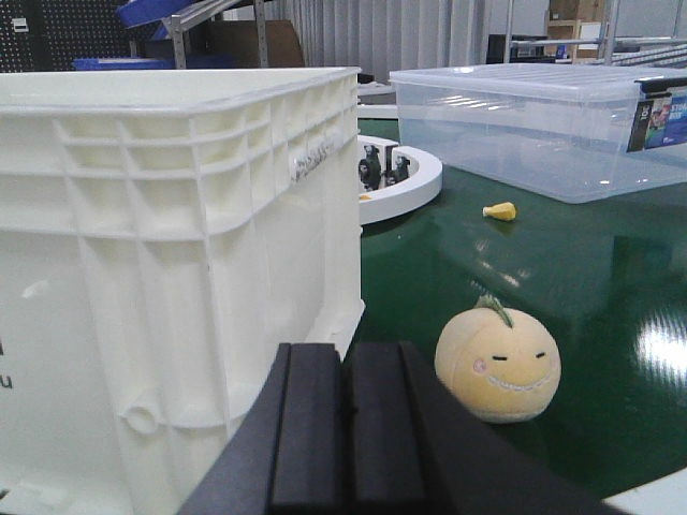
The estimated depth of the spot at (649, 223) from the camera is 73 centimeters.
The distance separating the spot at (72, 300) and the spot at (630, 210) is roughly 77 centimeters.
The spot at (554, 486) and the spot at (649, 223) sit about 77 centimeters from each other.
